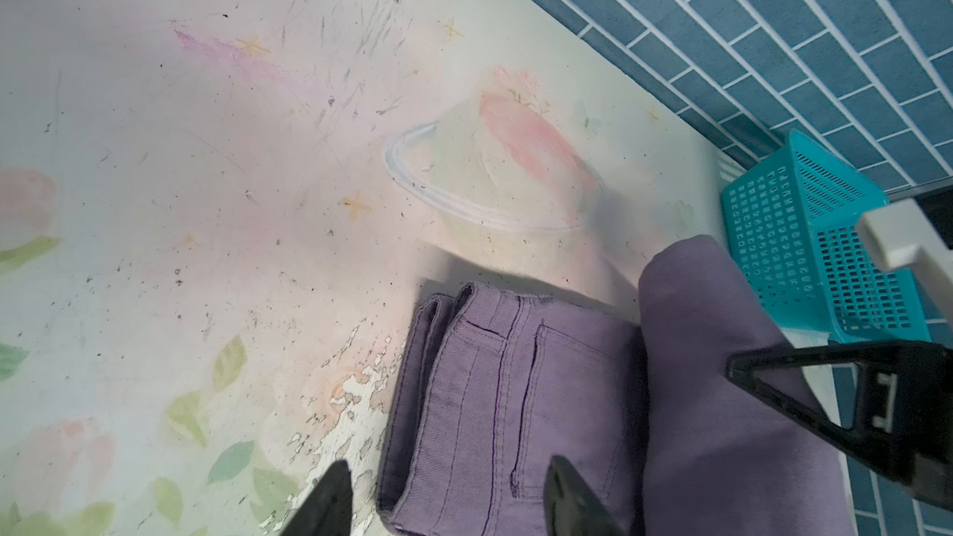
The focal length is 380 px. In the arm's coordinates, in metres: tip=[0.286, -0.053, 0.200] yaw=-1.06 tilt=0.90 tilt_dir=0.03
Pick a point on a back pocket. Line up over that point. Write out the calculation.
Back pocket: pixel (573, 407)
Going straight down, the gripper lands at: (306, 397)
Gap right in the image ≈ 0.208 m
Gap up in the image ≈ -0.013 m
Image right, in the arm's axes = (cos(yaw), sin(yaw)) = (cos(-1.06), sin(-1.06)) = (0.489, -0.872)
Image up, in the arm's axes = (-sin(yaw), cos(yaw)) = (0.872, 0.489)
Move = gap right * image right + gap up * image up = 0.208 * (0.489, -0.872) + (-0.013) * (0.872, 0.489) = (0.090, -0.188) m
Target = tip + move = (0.286, -0.053) + (0.090, -0.188) = (0.376, -0.241) m
Length of the move = sqrt(0.090^2 + (-0.188)^2) = 0.208 m
Lined up to begin with (within 0.02 m)? 0.208 >= 0.02, so no
